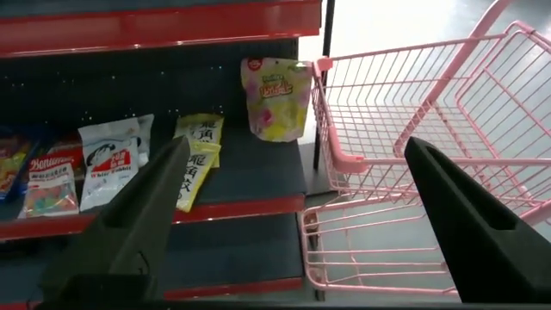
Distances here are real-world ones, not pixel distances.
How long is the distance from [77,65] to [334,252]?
3.047 ft

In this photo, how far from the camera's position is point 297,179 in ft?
2.229

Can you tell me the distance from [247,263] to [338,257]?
1.047ft

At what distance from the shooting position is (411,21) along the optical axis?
91.75 inches

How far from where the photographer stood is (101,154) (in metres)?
0.680

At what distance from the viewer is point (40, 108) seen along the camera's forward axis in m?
0.763

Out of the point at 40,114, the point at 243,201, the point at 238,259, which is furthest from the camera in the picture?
the point at 238,259

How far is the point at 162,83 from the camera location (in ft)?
2.419

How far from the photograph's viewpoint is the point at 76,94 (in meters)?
0.740

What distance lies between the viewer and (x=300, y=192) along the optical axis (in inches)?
25.90

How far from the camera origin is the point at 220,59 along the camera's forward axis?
0.703 m

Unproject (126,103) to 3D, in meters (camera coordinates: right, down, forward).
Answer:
(-0.407, -0.144, 0.774)

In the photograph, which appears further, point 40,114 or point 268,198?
point 40,114

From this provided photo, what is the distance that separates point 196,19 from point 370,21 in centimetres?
240.2

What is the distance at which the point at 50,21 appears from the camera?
310mm

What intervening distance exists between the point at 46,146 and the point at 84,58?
27.3cm

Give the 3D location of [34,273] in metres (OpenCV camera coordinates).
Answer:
(-0.802, 0.388, 0.945)

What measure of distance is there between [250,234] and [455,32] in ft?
7.506

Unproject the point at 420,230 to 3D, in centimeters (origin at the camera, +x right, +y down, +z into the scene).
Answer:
(54.9, 27.9, 107.3)

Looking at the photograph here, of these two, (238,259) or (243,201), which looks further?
(238,259)

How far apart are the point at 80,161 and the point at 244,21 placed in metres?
0.587

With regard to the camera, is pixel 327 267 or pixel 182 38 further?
pixel 327 267

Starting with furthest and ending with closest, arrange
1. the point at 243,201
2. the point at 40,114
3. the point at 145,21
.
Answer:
the point at 40,114, the point at 243,201, the point at 145,21
